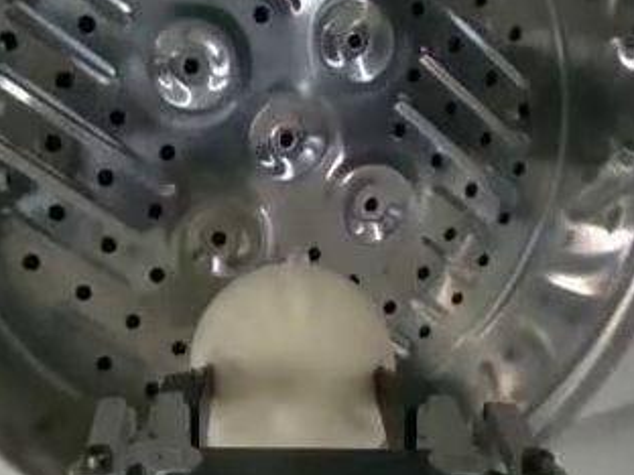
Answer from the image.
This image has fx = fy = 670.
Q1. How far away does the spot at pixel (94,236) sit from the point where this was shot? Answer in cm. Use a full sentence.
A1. The image puts the spot at pixel (94,236) at a depth of 26.9 cm.

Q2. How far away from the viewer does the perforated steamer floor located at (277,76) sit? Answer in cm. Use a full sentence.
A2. The perforated steamer floor located at (277,76) has a depth from the camera of 27.9 cm.

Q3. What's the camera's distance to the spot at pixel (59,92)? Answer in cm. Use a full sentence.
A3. The camera is separated from the spot at pixel (59,92) by 25.2 cm.

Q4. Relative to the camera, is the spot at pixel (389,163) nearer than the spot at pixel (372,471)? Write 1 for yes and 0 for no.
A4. 0

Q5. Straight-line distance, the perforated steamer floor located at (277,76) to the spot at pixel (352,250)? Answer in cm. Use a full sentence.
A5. Between the perforated steamer floor located at (277,76) and the spot at pixel (352,250), the distance is 8.6 cm.

